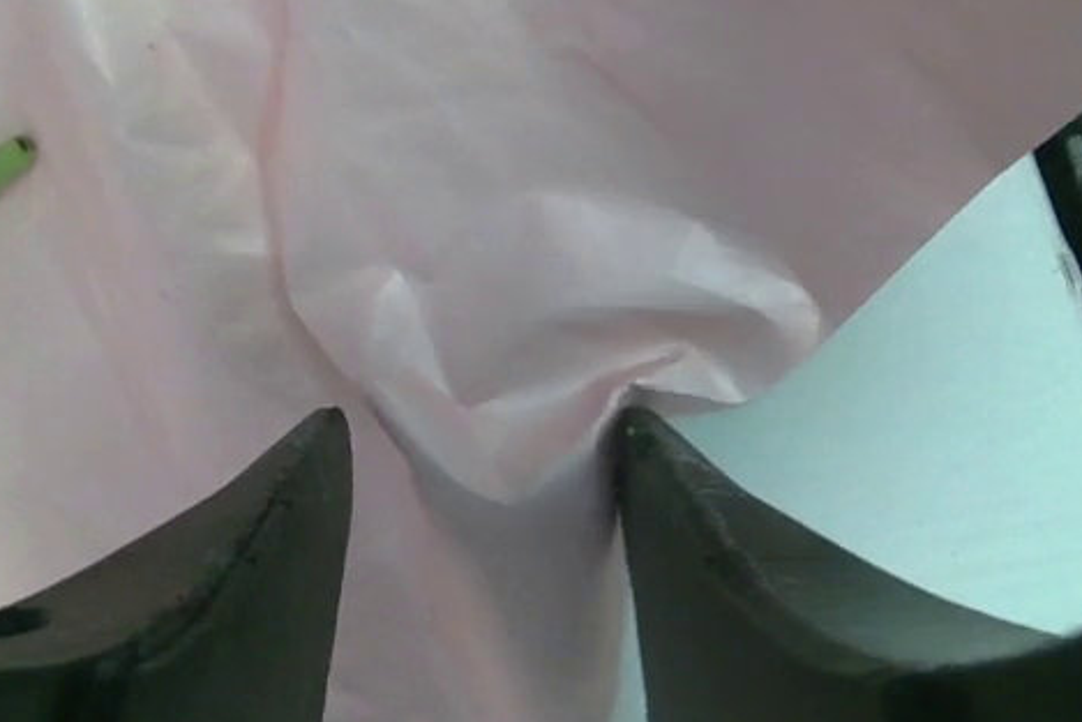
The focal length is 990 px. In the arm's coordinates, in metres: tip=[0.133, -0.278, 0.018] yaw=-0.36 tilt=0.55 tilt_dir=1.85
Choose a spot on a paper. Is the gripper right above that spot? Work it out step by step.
Paper: pixel (520, 58)
Going straight down, the gripper lands at: (483, 428)
Offset right in the image ≈ 0.004 m
Offset up in the image ≈ 0.054 m
Image right, in the arm's axes = (cos(yaw), sin(yaw)) = (cos(-0.36), sin(-0.36)) = (0.936, -0.352)
Image up, in the arm's axes = (-sin(yaw), cos(yaw)) = (0.352, 0.936)
Move = offset right · image right + offset up · image up = 0.004 · (0.936, -0.352) + 0.054 · (0.352, 0.936) = (0.023, 0.049) m
Goal = tip + move = (0.133, -0.278) + (0.023, 0.049) = (0.156, -0.229) m
Distance to move = √(0.023² + 0.049²) = 0.054 m
Lined up (within 0.02 m)? 0.054 ≥ 0.02, so no
